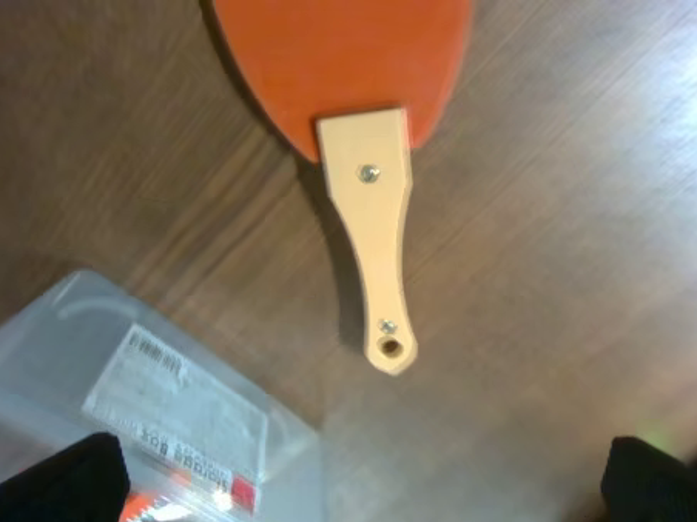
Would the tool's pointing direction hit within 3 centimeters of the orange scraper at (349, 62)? No
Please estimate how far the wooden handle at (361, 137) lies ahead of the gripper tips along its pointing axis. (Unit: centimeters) 14 centimeters more.
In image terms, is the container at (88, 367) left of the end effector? Yes
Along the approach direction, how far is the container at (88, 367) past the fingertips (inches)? 3 inches forward.
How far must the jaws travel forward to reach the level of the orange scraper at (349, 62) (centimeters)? Around 14 centimeters forward.
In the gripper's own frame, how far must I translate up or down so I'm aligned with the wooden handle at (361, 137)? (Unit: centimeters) It's 4 centimeters up.
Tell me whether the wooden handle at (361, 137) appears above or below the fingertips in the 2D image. In the 2D image, the wooden handle at (361, 137) is above the fingertips.
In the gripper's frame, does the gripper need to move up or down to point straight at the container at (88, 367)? Shift down.
